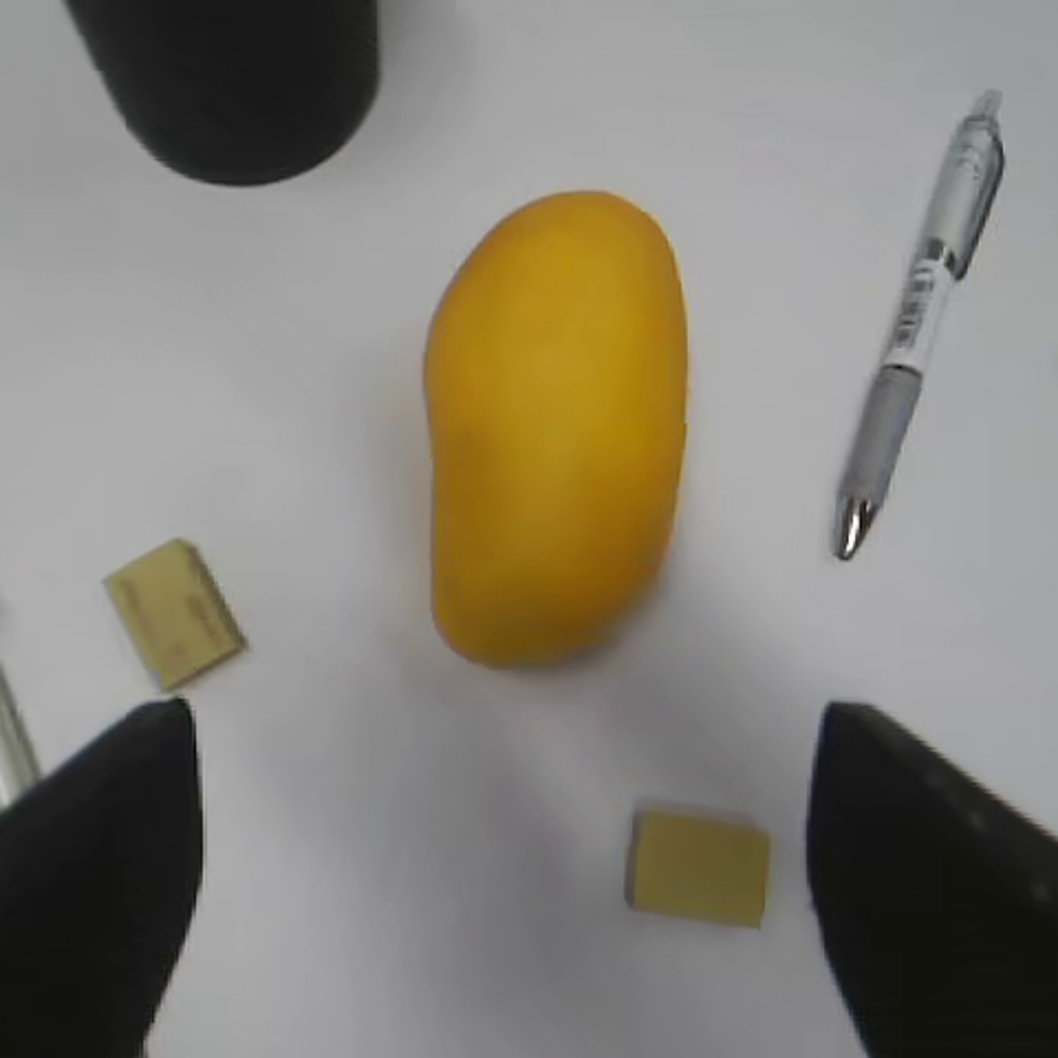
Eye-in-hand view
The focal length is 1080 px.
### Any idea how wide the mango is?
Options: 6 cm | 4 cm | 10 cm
6 cm

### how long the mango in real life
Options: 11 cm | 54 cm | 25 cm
11 cm

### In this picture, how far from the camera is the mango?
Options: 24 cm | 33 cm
24 cm

